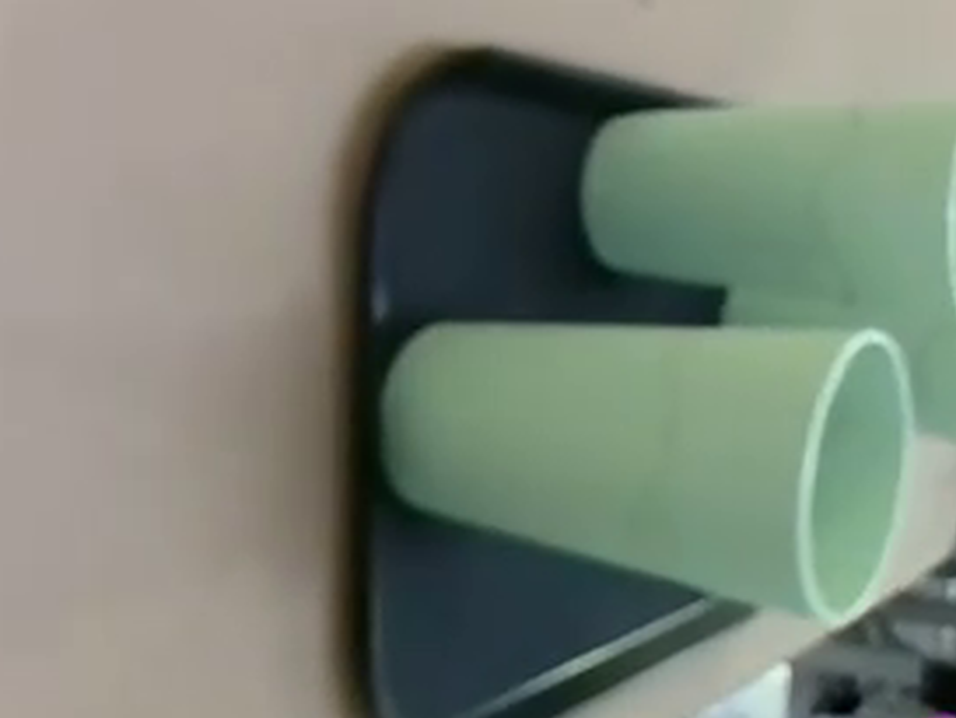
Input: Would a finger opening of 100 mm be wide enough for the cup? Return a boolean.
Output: true
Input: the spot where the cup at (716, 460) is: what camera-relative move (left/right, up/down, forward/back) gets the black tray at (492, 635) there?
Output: 75 mm right, 69 mm up, 138 mm back
